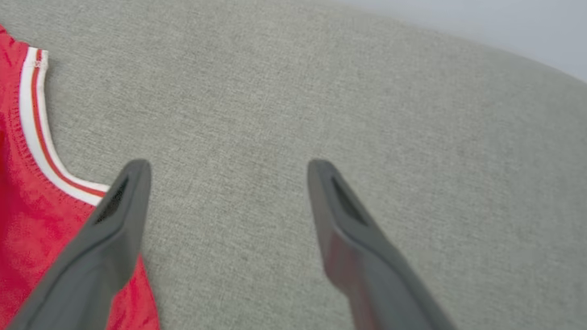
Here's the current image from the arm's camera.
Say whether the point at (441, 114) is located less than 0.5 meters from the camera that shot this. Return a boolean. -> True
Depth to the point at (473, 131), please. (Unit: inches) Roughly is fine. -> 12 inches
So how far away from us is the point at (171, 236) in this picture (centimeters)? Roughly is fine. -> 22 centimeters
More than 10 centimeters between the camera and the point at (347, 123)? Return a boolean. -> True
